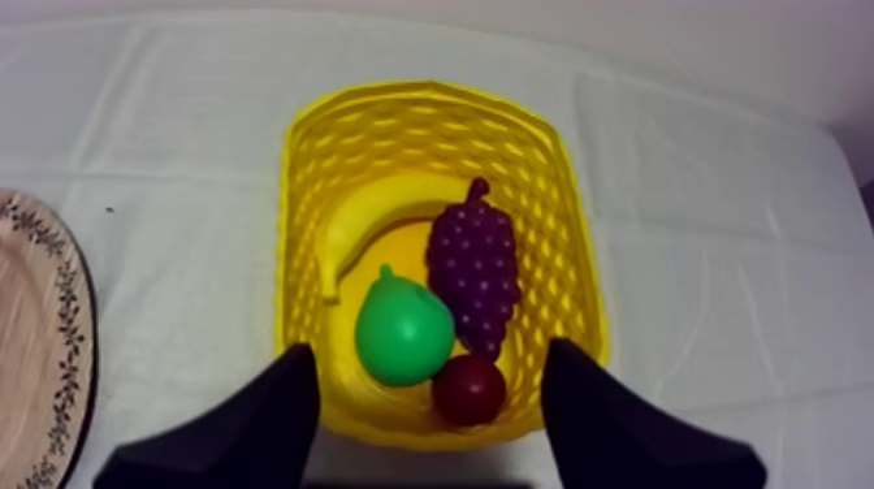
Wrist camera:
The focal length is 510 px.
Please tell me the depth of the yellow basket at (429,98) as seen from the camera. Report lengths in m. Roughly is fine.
0.32 m

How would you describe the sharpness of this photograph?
Somewhat soft and blurry

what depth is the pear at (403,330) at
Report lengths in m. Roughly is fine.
0.29 m

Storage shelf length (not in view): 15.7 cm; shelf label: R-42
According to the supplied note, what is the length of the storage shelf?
The note gives the length of the storage shelf as 15.7 cm.

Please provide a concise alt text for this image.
Toy fruit in a basket between dark gripper fingers

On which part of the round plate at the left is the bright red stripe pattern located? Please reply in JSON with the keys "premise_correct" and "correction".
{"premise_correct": false, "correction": "The plate has no bright red stripe pattern; its rim bears a dark, leafy or floral decoration."}

